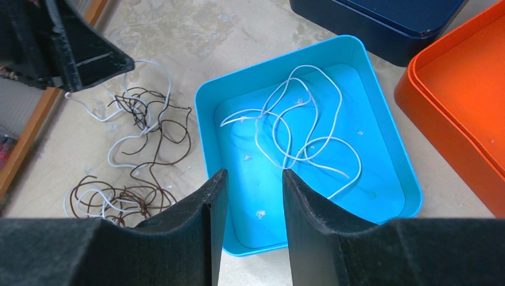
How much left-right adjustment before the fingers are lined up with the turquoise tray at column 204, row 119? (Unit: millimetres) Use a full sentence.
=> Seen from the wrist camera, the turquoise tray at column 204, row 119 is offset from the fingertips by 59 millimetres left.
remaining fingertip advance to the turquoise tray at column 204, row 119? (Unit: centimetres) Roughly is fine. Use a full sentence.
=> Projected onto the approach axis, the distance from the fingertips to the turquoise tray at column 204, row 119 comes to 13 centimetres.
